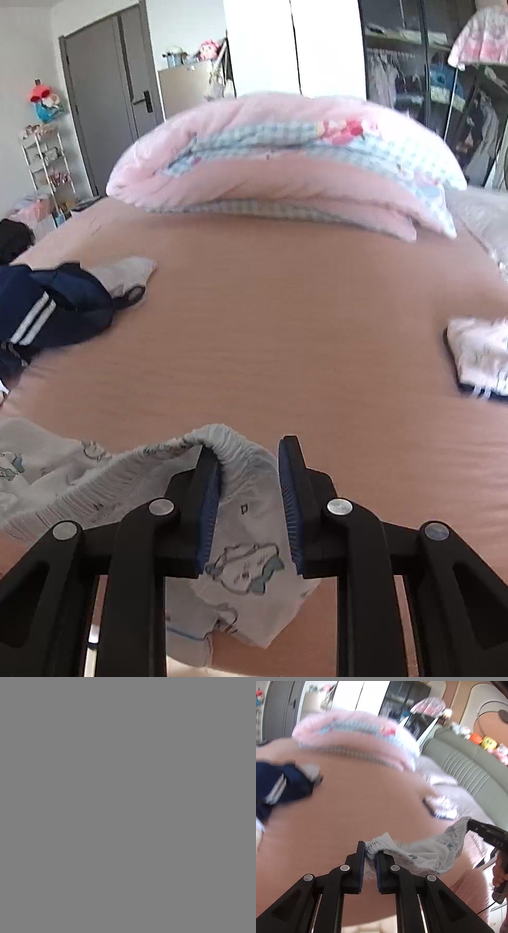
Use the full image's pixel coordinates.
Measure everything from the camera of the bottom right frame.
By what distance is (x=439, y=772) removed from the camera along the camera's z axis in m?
0.981

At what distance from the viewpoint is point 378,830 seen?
38.1 centimetres

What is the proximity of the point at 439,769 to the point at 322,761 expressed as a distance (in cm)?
104.9

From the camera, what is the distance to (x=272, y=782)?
244mm

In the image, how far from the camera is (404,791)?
0.625 meters

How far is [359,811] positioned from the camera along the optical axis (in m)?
0.421

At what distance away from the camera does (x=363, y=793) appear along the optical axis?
511 mm

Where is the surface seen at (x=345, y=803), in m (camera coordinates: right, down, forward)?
(-0.136, -0.014, 0.432)

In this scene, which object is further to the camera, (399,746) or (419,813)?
(399,746)

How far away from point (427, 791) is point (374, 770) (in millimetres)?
360

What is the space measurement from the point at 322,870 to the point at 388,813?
1.008 ft

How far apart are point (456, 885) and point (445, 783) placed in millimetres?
778

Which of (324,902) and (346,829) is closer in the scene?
(324,902)

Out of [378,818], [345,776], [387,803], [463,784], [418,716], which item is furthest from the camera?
[418,716]

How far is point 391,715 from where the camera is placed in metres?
1.669

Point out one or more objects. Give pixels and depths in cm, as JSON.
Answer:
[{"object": "waistband", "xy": [375, 846], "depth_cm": 10.9}]

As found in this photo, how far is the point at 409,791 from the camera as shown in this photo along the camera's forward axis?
2.114 feet

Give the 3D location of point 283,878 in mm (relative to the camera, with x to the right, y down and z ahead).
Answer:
(-230, 168, 169)
